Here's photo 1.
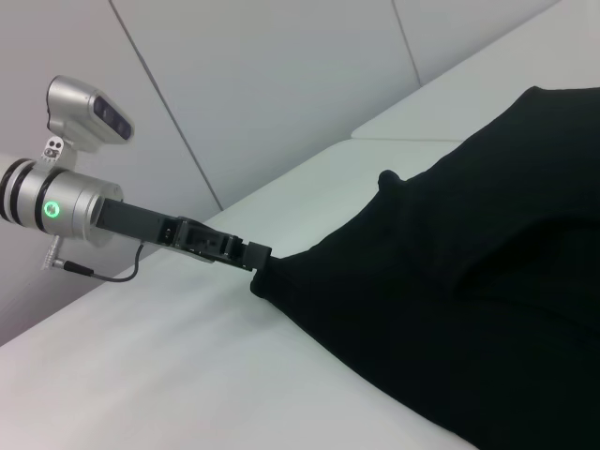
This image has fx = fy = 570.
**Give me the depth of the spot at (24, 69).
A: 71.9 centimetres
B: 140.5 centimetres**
A

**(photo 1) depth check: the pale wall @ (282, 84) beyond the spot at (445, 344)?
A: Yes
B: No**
A

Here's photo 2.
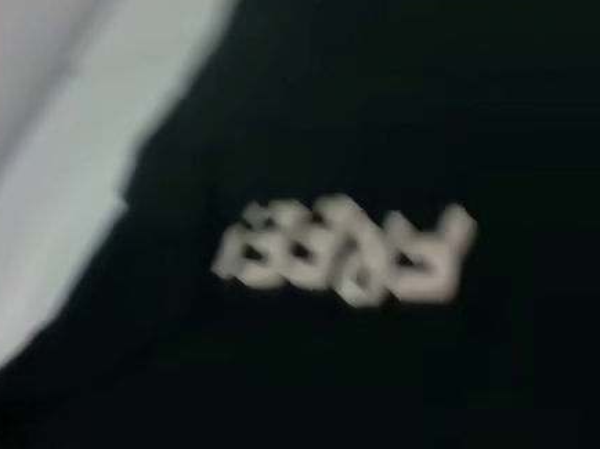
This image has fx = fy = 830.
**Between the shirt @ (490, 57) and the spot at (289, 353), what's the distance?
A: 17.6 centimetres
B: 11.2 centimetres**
A

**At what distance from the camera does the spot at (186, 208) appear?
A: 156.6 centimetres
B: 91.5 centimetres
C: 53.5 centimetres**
C

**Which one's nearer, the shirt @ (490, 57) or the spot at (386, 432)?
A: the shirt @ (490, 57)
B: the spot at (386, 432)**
B

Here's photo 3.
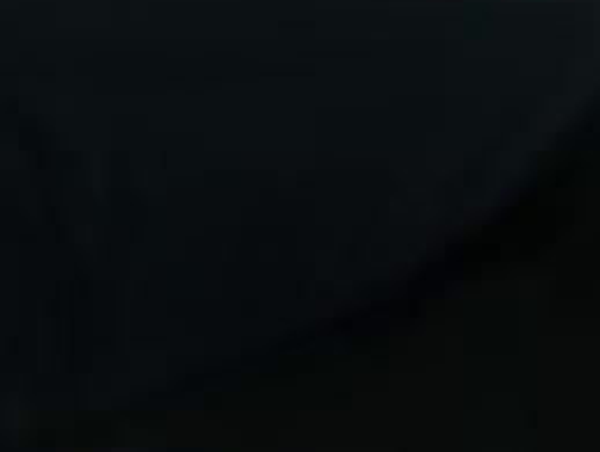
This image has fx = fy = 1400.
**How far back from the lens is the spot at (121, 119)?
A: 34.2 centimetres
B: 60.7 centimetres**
A

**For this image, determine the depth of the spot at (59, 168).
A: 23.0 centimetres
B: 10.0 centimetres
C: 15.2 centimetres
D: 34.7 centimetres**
D

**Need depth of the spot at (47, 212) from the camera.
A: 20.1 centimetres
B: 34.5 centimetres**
B

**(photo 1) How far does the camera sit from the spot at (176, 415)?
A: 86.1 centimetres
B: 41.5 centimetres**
B

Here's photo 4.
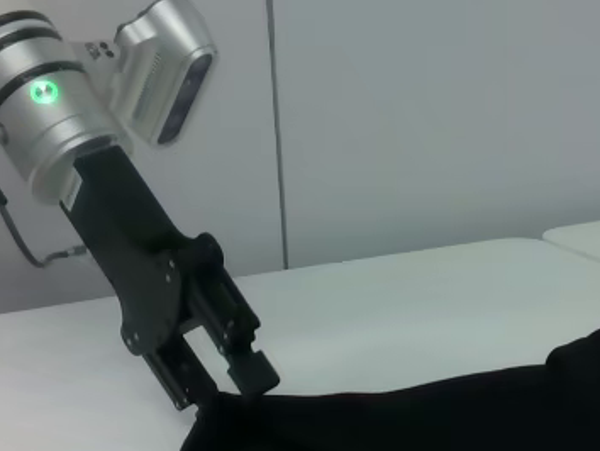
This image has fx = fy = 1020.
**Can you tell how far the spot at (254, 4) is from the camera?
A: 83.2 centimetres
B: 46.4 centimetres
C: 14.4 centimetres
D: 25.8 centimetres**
A

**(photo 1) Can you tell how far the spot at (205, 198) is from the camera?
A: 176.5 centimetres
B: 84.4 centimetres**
B

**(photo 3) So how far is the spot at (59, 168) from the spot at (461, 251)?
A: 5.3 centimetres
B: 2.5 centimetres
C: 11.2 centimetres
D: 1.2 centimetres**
C

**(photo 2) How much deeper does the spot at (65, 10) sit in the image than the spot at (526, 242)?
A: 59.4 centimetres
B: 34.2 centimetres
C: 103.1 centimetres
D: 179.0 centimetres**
A

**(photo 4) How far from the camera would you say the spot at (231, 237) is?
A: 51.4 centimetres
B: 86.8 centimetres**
B

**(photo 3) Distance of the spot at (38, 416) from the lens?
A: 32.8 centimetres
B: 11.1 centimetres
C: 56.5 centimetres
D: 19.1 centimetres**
A

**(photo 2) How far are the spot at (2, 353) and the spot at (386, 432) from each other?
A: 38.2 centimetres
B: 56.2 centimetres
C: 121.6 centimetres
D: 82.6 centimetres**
A

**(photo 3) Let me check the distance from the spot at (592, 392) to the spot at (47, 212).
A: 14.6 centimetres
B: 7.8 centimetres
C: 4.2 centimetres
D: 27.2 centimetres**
A

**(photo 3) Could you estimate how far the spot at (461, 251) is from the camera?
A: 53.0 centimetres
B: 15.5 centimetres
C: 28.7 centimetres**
C

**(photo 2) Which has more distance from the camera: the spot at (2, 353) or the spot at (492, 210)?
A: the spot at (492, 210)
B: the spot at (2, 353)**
B

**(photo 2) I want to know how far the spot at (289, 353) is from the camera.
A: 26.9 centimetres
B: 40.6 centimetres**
B

